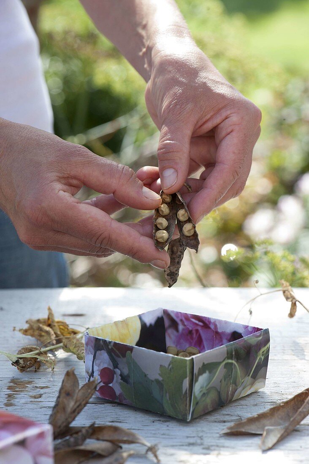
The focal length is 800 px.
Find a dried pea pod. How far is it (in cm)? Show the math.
Pixel: (167, 230)
Endpoints: (173, 193), (174, 282)
Size in pixels = √((174 − 173)² + (282 − 193)²) = 89 px
Real size ≈ 6.2 cm
Depth = focal length × real size ÷ size in pixels = 800 × 6.2 ÷ 89 = 55.7 cm
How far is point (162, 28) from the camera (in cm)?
65.0
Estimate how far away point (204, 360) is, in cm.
44.6
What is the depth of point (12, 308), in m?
0.656
